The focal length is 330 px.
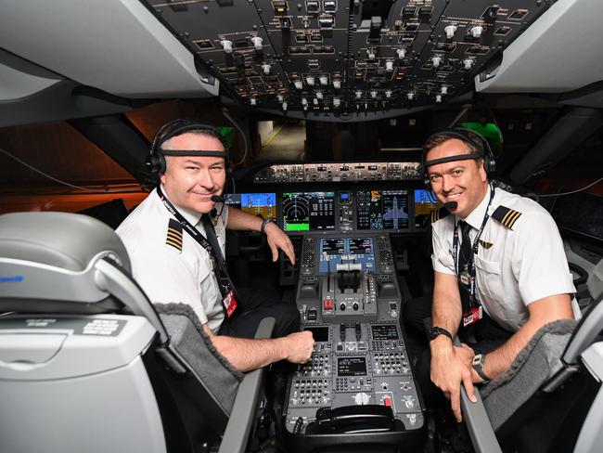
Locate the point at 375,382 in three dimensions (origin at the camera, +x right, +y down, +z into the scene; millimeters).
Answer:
(350, 743, 1545)

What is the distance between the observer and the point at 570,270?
2.00 meters

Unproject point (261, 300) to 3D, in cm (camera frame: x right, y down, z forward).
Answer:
(-25, 45, 198)

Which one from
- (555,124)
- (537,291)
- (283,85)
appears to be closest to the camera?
(537,291)

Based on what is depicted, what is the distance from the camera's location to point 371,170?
241cm

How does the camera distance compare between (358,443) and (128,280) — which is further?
(358,443)

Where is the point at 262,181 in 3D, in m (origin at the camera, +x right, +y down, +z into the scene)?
(-0.30, -0.34, 2.48)

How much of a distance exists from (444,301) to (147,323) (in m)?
1.33

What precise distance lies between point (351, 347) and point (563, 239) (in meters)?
1.94

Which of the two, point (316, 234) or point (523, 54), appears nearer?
point (523, 54)

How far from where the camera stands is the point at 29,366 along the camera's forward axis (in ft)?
2.05

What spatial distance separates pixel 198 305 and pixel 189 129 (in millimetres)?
734

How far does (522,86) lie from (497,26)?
2.14 ft

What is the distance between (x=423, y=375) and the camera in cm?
147

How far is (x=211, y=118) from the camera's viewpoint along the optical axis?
6.38 metres

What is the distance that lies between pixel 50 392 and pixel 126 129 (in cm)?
189

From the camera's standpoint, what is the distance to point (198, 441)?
3.13 feet

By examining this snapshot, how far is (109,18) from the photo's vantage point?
100cm

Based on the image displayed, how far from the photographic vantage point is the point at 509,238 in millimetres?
1321

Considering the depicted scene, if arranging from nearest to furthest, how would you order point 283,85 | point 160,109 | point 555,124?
point 283,85, point 555,124, point 160,109

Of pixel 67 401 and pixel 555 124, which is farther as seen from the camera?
pixel 555 124

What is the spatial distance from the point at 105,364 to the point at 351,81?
1.66 meters

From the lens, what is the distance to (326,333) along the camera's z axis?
1.88 metres
